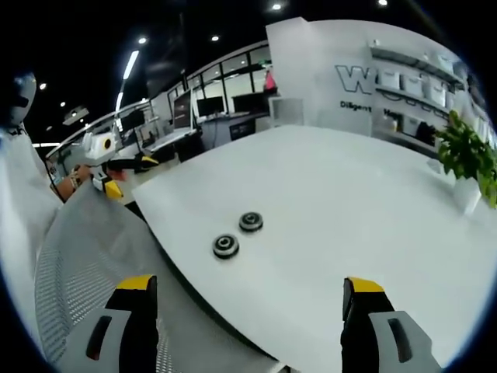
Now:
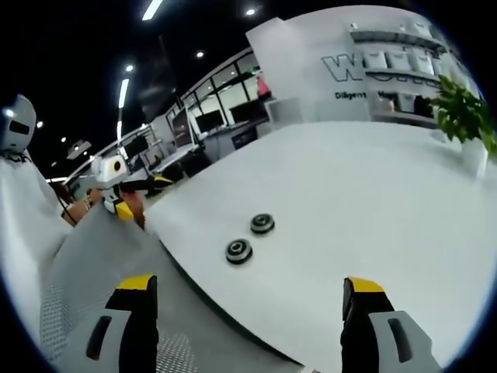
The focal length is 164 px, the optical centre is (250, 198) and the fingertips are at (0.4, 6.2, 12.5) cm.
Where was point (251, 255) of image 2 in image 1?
[238, 251]
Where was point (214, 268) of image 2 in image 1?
[201, 260]
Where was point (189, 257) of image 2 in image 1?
[176, 245]
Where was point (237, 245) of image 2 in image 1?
[224, 241]
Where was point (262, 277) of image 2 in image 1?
[247, 275]
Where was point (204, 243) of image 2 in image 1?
[192, 233]
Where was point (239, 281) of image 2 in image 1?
[225, 277]
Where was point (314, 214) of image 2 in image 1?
[302, 220]
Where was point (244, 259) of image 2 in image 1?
[230, 255]
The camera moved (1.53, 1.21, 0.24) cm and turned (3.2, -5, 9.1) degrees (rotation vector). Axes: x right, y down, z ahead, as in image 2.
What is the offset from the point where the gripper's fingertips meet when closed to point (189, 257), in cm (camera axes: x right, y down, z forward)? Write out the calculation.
Same point in image 1: (176, 245)
Lens distortion: too large to triangulate
Estimated depth ≈ 28.3 cm
Right of the camera ≈ -11.5 cm
Down from the camera ≈ 11.3 cm
Offset = (right, down, depth) − fingertips = (-11.5, 11.3, 28.3) − (0.4, 6.2, 12.5) = (-11.9, 5.1, 15.8) cm
Is that point where the fingertips would close? no
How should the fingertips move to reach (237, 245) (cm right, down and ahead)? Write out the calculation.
Same point in image 1: (224, 241)
Lens distortion: small
With the camera's turn undone = (224, 241) rotated by (-3.2, 5, -9.1) degrees = (246, 253)
Parallax in x = 246 − 237 = 9 px, too small to triangulate
Estimated depth ≈ 24.6 cm
Right of the camera ≈ -2.0 cm
Down from the camera ≈ 7.4 cm
Offset = (right, down, depth) − fingertips = (-2.0, 7.4, 24.6) − (0.4, 6.2, 12.5) = (-2.4, 1.2, 12.1) cm
Is that point where the fingertips would close? no
